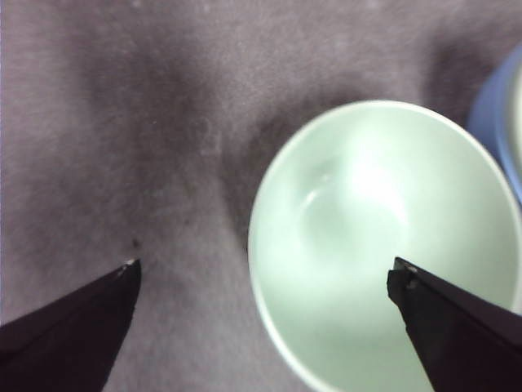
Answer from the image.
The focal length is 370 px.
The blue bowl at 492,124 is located 162 millimeters from the end effector's fingertips.
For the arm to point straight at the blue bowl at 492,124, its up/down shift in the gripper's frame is 36 millimeters up.
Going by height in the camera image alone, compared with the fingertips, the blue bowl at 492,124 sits higher.
